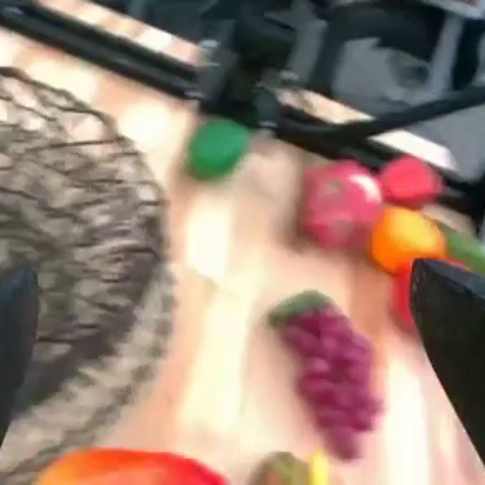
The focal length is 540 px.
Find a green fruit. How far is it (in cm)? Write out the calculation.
Location: (216, 151)
Opposite edges: (202, 178), (231, 122)
Size in the image = √((231 - 202)² + (178 - 122)²) = 63 px
Actual size ≈ 7.4 cm
Depth = focal length × actual size / size in the image = 540 × 7.4 / 63 = 63.4 cm
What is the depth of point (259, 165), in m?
0.682
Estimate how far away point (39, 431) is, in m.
0.354
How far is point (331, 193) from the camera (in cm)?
56.2
